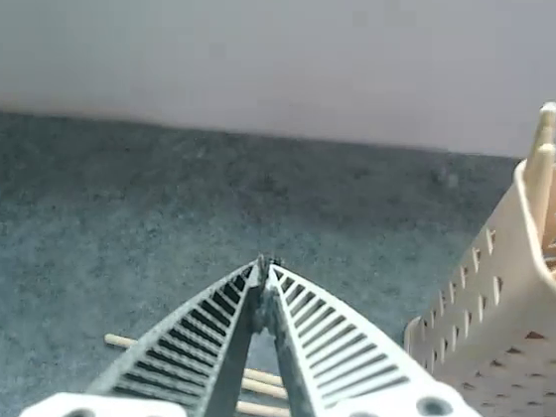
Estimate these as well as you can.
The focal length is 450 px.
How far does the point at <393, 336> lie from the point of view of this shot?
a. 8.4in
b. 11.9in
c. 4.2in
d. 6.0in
b.
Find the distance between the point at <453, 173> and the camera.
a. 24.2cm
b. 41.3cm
b.
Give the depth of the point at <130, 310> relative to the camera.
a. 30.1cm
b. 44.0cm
a.
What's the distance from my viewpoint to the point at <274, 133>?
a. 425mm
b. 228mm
a.
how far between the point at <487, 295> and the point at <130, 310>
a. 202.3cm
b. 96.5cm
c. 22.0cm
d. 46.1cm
c.
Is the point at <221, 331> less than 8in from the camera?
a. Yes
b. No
a.
